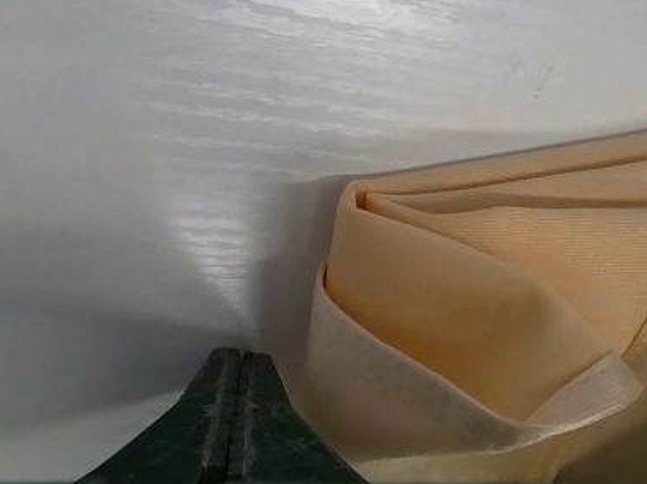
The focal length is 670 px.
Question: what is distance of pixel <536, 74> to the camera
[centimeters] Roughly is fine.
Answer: 16 cm

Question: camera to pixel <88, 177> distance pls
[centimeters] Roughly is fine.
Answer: 12 cm

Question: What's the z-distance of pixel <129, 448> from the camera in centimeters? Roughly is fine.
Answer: 9 cm

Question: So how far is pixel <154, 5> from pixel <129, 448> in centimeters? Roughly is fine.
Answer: 7 cm

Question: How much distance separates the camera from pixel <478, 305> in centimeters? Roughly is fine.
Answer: 14 cm

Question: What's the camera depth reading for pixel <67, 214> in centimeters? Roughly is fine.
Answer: 12 cm

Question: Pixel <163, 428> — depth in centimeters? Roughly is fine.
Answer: 9 cm

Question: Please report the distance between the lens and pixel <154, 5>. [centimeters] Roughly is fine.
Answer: 12 cm

